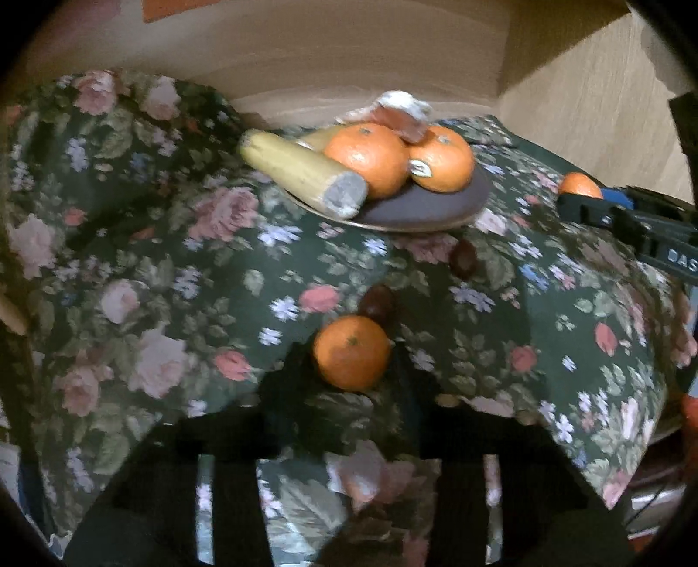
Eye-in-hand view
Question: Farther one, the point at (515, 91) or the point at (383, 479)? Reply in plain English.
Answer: When the point at (515, 91) and the point at (383, 479) are compared by camera distance, the farther is the point at (515, 91).

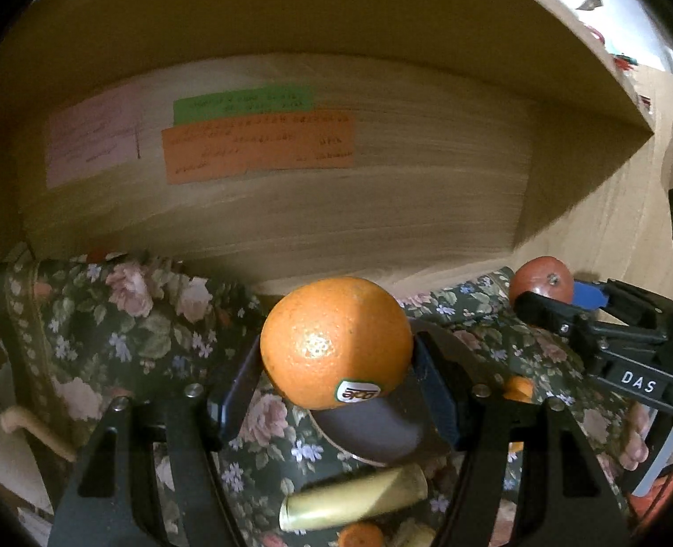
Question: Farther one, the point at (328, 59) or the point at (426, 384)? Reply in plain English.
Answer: When the point at (328, 59) and the point at (426, 384) are compared by camera distance, the farther is the point at (328, 59).

